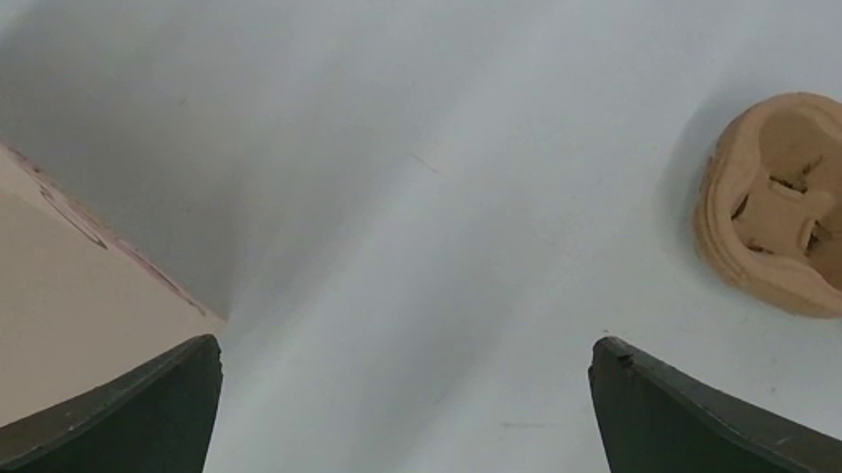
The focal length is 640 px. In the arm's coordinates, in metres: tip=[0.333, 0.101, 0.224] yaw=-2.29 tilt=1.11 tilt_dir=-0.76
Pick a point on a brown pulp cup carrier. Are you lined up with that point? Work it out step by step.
Brown pulp cup carrier: at (811, 211)
Spot straight below the gripper: (383, 390)
Error right in the image ≈ 0.239 m
Error up in the image ≈ 0.096 m
Image right, in the arm's axes = (cos(yaw), sin(yaw)) = (cos(-2.29), sin(-2.29)) = (-0.659, -0.752)
Image up, in the arm's axes = (-sin(yaw), cos(yaw)) = (0.752, -0.659)
Move = error right × image right + error up × image up = 0.239 × (-0.659, -0.752) + 0.096 × (0.752, -0.659) = (-0.085, -0.243) m
Target = tip + move = (0.333, 0.101) + (-0.085, -0.243) = (0.248, -0.142) m
Length of the move = √((-0.085)² + (-0.243)²) = 0.257 m
Lined up (within 0.02 m)? 0.257 ≥ 0.02, so no
